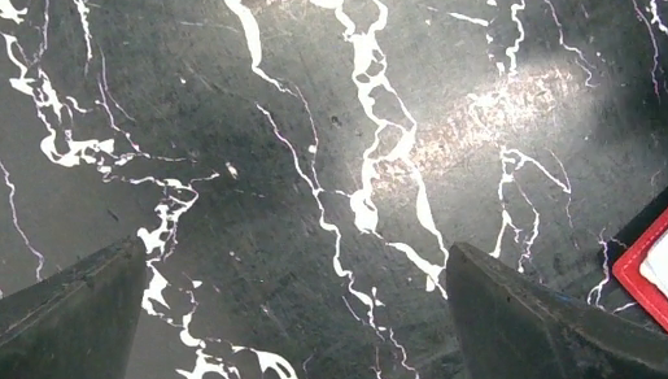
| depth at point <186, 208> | 25 cm |
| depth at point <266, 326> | 27 cm |
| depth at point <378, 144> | 26 cm |
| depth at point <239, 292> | 26 cm |
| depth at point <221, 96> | 24 cm |
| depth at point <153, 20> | 23 cm |
